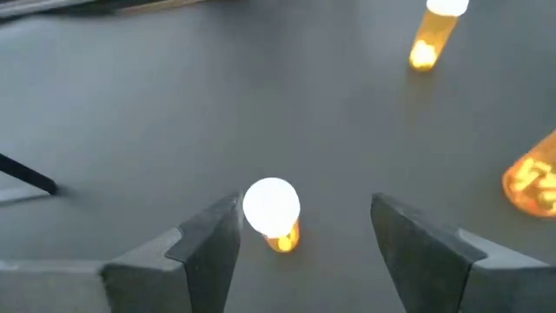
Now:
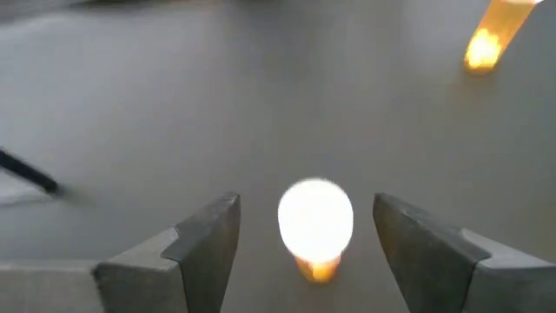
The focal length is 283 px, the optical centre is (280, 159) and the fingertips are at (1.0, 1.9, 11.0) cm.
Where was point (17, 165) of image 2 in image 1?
[15, 167]
